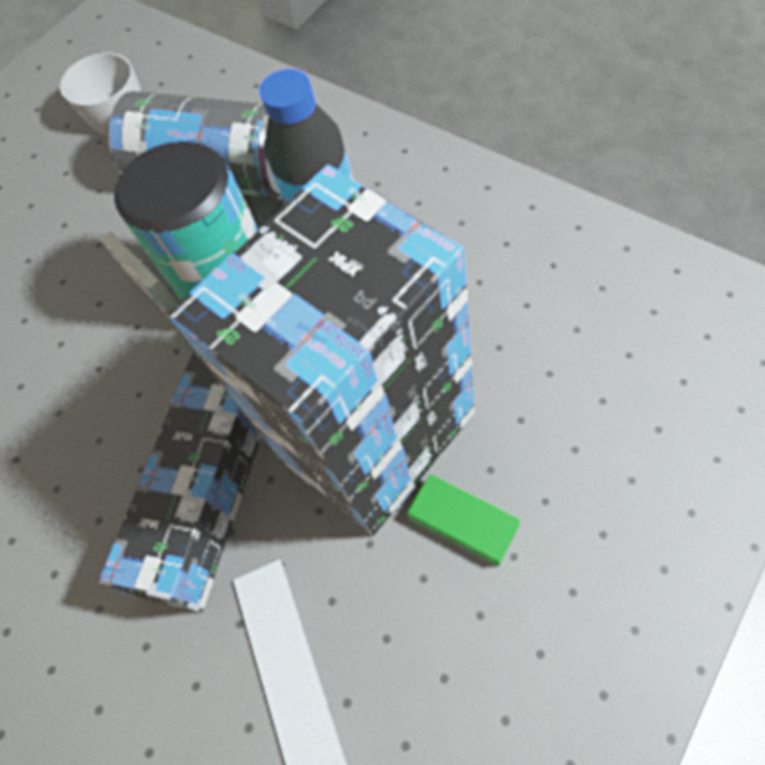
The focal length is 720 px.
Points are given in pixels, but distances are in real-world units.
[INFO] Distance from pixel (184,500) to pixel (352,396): 16.2 centimeters
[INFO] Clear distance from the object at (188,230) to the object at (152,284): 0.5 centimeters
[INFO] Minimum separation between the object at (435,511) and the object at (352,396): 0.5 centimeters
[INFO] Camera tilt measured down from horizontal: 64°
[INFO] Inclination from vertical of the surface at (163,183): 90°
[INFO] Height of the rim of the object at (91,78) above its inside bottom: 3.6 centimeters
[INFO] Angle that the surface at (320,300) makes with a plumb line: 90°
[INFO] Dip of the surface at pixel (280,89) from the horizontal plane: 0°
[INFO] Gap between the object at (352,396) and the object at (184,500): 1.7 centimeters
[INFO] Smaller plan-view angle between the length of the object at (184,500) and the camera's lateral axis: 76°
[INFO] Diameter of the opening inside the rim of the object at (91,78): 5.5 centimeters
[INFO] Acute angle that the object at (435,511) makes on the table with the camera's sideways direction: 31°
